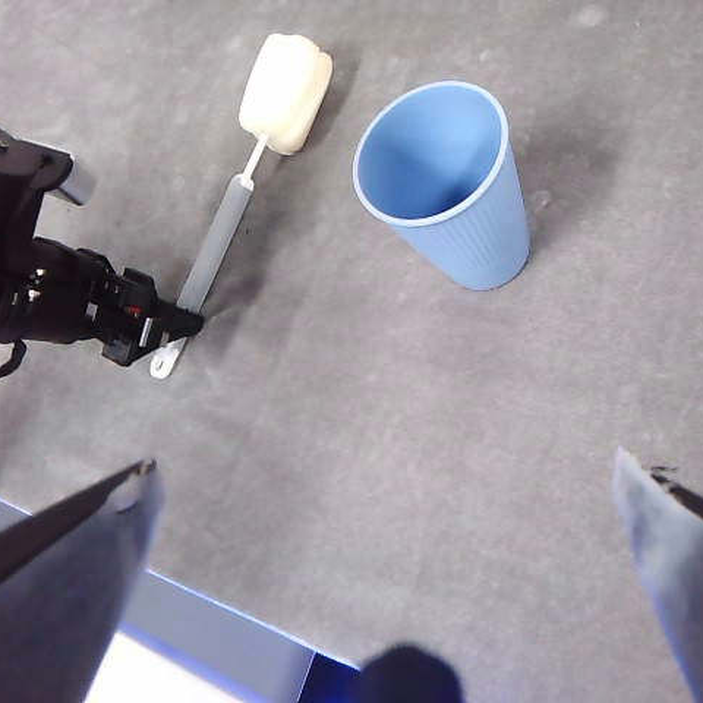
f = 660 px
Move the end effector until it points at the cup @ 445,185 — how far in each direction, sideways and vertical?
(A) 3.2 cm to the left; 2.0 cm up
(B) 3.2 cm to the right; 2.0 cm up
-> (B)
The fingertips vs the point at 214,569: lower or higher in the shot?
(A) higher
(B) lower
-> (A)
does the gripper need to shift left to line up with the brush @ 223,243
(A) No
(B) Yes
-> (B)
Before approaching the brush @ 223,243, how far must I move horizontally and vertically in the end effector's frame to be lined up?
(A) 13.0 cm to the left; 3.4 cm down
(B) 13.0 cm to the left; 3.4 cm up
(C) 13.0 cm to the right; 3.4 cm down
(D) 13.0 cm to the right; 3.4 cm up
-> (A)
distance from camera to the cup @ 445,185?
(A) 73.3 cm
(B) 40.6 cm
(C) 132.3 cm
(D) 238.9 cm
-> (B)
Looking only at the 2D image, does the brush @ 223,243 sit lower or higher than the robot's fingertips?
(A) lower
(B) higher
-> (B)
